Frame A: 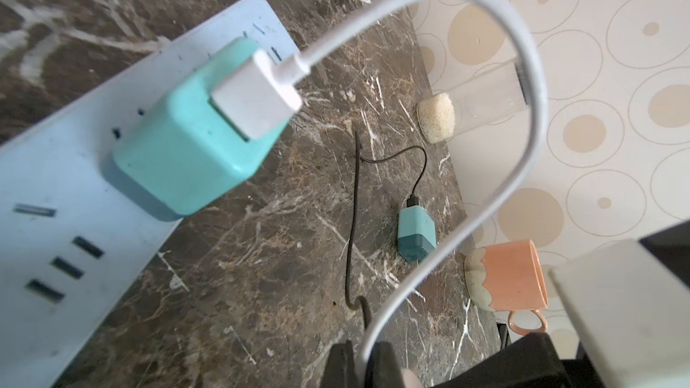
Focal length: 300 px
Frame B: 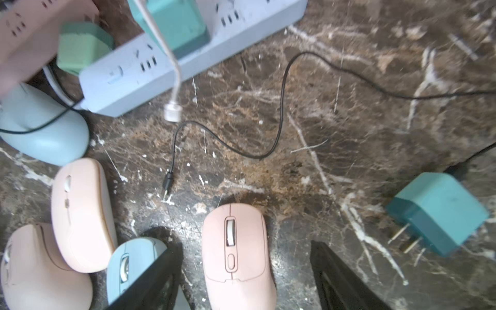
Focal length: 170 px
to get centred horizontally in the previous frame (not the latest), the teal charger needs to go right.
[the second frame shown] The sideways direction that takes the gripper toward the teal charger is right.
